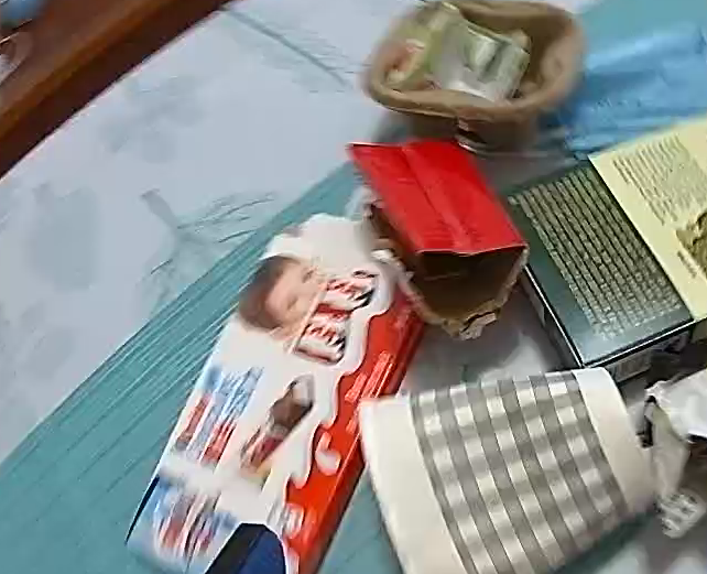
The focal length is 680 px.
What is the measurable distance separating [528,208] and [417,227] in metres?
0.05

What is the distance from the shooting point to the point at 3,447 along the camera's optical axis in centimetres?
32.6

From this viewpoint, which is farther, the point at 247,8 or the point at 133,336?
the point at 247,8

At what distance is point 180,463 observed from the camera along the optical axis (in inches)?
10.87

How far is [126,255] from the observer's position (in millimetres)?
368

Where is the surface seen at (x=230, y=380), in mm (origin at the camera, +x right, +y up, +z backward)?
(-54, -39, -290)

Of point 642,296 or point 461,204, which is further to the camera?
point 461,204

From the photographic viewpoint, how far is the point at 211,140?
398mm

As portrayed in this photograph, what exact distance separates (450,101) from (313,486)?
0.17 meters

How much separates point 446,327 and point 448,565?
95 mm

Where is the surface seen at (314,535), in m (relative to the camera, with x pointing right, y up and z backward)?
(-0.017, -0.093, -0.245)

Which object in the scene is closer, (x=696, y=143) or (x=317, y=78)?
(x=696, y=143)

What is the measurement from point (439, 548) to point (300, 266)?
151 mm

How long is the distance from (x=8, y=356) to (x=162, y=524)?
163 millimetres

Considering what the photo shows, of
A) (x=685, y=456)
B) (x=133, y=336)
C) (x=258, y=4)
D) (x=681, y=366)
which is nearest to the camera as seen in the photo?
(x=685, y=456)

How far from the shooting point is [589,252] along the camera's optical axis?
0.841 ft

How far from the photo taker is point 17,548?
0.961 ft

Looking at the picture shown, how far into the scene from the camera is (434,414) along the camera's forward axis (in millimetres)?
221

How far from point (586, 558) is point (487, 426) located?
0.221 ft

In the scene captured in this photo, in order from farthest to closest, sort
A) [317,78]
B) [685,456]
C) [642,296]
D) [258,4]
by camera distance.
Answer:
[258,4] → [317,78] → [642,296] → [685,456]

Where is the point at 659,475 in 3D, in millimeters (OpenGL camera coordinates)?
(96, -59, -193)

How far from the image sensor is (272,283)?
311 millimetres

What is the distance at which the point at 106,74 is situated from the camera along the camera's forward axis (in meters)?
1.18
